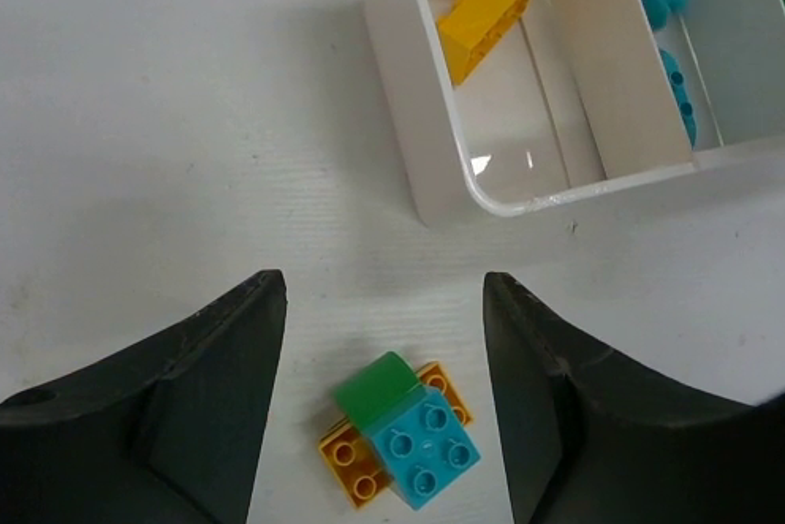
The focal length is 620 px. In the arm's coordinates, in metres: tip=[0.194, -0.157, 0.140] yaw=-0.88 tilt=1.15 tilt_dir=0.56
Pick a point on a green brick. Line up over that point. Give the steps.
Green brick: at (386, 382)
Spot straight below the gripper: (317, 325)
Error right in the picture: about 0.024 m
Error up in the picture: about -0.024 m
Picture right, in the arm's axes = (cos(yaw), sin(yaw)) = (cos(-0.88), sin(-0.88)) = (0.637, -0.771)
Picture up, in the arm's axes = (-sin(yaw), cos(yaw)) = (0.771, 0.637)
Move = error right * picture right + error up * picture up = 0.024 * (0.637, -0.771) + (-0.024) * (0.771, 0.637) = (-0.003, -0.034) m
Target = tip + move = (0.194, -0.157) + (-0.003, -0.034) = (0.191, -0.191) m
Length of the move = sqrt((-0.003)^2 + (-0.034)^2) = 0.034 m
Lined up before the move (within 0.02 m)? 0.034 >= 0.02, so no
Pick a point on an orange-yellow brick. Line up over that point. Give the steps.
Orange-yellow brick: at (481, 15)
Spot straight below the gripper: (317, 325)
Error right in the picture: about 0.067 m
Error up in the picture: about 0.143 m
Picture right, in the arm's axes = (cos(yaw), sin(yaw)) = (cos(-0.88), sin(-0.88)) = (0.637, -0.771)
Picture up, in the arm's axes = (-sin(yaw), cos(yaw)) = (0.771, 0.637)
Move = error right * picture right + error up * picture up = 0.067 * (0.637, -0.771) + 0.143 * (0.771, 0.637) = (0.153, 0.039) m
Target = tip + move = (0.194, -0.157) + (0.153, 0.039) = (0.347, -0.118) m
Length of the move = sqrt(0.153^2 + 0.039^2) = 0.158 m
Lined up before the move (within 0.02 m)? 0.158 >= 0.02, so no
